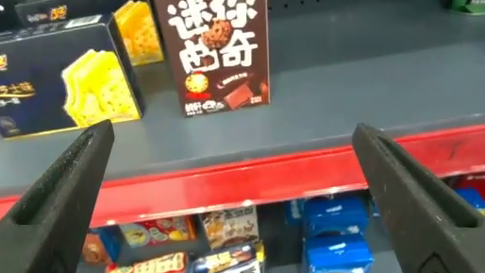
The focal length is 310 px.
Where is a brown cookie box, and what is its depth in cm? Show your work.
Pixel: (213, 41)
Opposite edges: (164, 46), (267, 42)
Size in pixels = sqrt((267 - 164)^2 + (46 - 42)^2) = 103 px
Physical size ≈ 8.8 cm
Distance = focal length * physical size / size in pixels = 310 * 8.8 / 103 = 26.5 cm
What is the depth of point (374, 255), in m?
0.59
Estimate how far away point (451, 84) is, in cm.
30.3
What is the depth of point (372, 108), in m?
0.29
